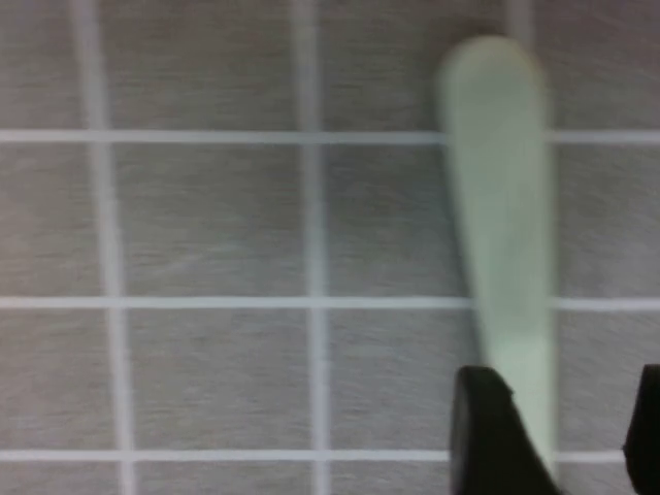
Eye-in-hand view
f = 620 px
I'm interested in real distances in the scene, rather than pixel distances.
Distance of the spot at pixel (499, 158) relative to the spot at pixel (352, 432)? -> About 8.1 cm, straight-line.
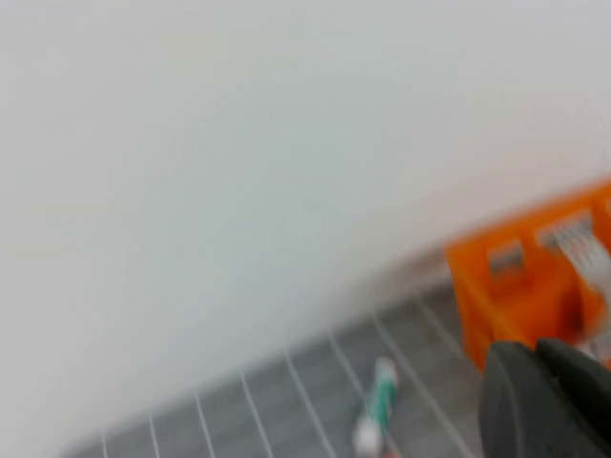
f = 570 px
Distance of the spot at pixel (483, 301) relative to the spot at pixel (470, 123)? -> About 17.5 cm, straight-line.
